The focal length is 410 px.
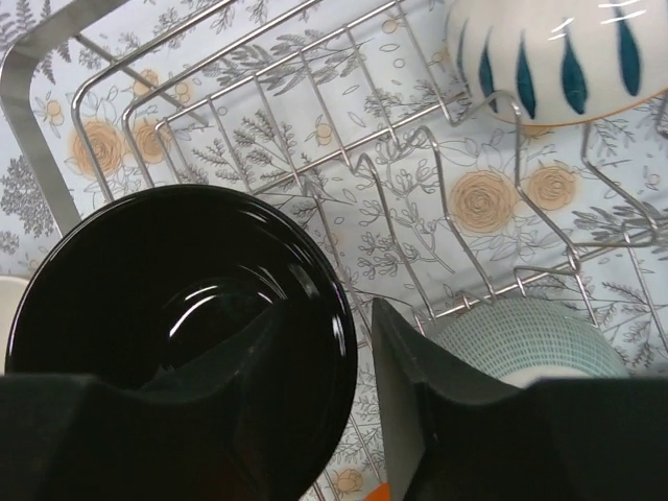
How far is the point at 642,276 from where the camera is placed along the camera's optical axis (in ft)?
0.79

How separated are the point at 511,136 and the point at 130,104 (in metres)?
0.25

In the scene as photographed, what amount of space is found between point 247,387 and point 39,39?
0.570 ft

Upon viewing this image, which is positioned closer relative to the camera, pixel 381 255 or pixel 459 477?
pixel 459 477

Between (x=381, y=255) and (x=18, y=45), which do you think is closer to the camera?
(x=18, y=45)

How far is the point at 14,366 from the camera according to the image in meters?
0.13

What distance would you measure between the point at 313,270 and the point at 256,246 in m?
0.03

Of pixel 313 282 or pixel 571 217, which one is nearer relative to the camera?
pixel 313 282

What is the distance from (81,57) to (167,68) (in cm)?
6.4

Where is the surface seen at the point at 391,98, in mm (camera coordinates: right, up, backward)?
(35, 96, -251)

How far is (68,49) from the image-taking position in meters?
0.28

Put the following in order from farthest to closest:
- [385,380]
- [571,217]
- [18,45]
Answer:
[571,217]
[18,45]
[385,380]

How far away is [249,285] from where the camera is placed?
0.533 feet

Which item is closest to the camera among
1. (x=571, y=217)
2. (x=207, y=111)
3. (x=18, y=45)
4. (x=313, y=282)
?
(x=313, y=282)

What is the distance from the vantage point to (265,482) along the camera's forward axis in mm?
97

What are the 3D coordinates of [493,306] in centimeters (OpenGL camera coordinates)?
(8.8, -2.8, -22.7)

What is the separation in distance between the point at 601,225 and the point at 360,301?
0.499ft

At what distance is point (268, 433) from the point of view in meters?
0.10

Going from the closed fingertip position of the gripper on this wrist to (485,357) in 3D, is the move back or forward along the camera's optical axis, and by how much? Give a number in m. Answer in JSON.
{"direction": "forward", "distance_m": 0.051}

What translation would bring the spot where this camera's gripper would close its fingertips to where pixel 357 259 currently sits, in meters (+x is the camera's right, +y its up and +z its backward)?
(0.016, 0.016, -0.116)

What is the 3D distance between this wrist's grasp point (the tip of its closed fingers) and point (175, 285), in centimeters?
6.5

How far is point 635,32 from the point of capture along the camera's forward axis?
0.13 m

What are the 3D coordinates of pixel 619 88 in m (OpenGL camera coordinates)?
(0.100, 0.059, -0.142)

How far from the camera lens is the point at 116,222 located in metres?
0.14

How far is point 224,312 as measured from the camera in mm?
170

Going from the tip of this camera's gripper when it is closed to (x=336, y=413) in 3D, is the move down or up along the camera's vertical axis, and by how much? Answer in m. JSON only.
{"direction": "down", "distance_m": 0.029}

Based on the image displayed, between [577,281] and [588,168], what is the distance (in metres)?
0.07
